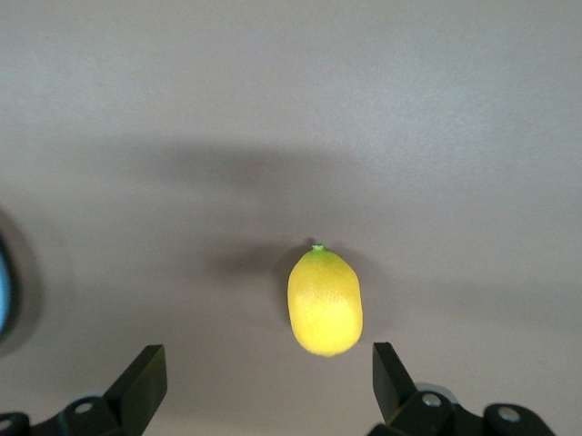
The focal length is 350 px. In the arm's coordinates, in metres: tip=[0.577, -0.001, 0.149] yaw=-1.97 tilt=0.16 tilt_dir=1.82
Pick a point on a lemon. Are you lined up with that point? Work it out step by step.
Lemon: pixel (324, 299)
Spot straight below the gripper: (296, 266)
Gap right in the picture ≈ 0.022 m
Gap up in the picture ≈ -0.017 m
Picture right, in the arm's axes = (cos(yaw), sin(yaw)) = (cos(-1.97), sin(-1.97)) = (-0.389, -0.921)
Picture up, in the arm's axes = (-sin(yaw), cos(yaw)) = (0.921, -0.389)
Move = gap right * picture right + gap up * picture up = 0.022 * (-0.389, -0.921) + (-0.017) * (0.921, -0.389) = (-0.024, -0.014) m
New position = tip + move = (0.577, -0.001) + (-0.024, -0.014) = (0.553, -0.015) m
Distance to move = sqrt((-0.024)^2 + (-0.014)^2) = 0.028 m
Lined up (within 0.02 m)? 0.028 >= 0.02, so no
